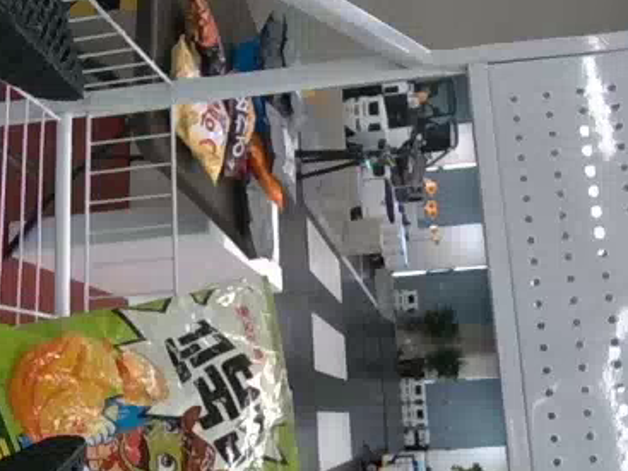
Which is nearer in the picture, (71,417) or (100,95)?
(71,417)

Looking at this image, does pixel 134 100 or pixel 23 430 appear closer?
pixel 23 430

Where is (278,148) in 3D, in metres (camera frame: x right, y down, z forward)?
(-0.094, -0.231, 1.821)

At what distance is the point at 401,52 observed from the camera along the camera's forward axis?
1.702 ft

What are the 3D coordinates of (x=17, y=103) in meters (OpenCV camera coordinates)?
(-0.256, -0.114, 0.602)

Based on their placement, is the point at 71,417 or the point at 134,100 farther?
the point at 134,100

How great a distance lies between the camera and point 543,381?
47.5 centimetres

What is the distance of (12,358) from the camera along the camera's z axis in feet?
1.442

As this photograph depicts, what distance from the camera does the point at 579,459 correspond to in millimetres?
459

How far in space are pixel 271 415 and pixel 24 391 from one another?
0.173 meters

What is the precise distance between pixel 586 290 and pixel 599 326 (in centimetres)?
2.8

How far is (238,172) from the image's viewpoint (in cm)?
162.8

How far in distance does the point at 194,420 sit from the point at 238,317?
0.288 ft

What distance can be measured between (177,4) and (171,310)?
1.083m

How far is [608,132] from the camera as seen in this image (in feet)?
1.655

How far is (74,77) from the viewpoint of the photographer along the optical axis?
152 mm

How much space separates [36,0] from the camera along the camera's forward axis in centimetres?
13.2
